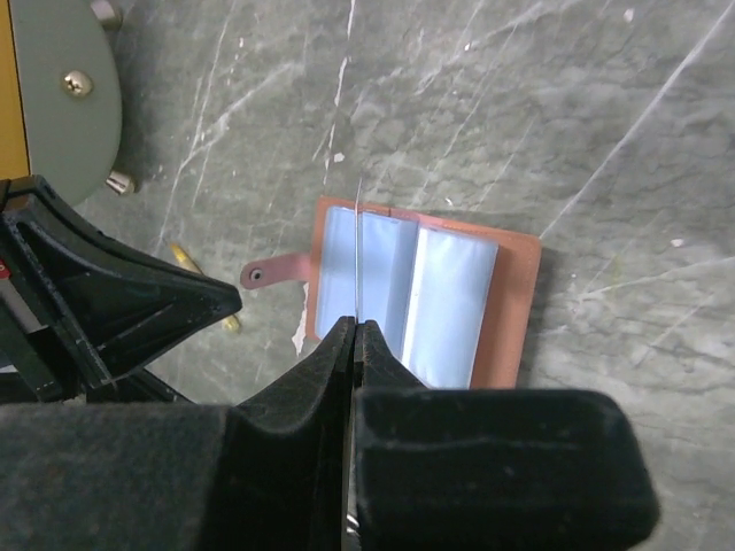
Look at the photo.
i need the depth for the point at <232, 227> 14.6 in.
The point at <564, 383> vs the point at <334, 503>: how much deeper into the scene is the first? 6.8 in.
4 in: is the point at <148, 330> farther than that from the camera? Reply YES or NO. YES.
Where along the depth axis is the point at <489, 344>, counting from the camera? 9.7 in.
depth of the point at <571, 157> 9.0 in.
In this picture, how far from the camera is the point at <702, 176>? 7.9 in.
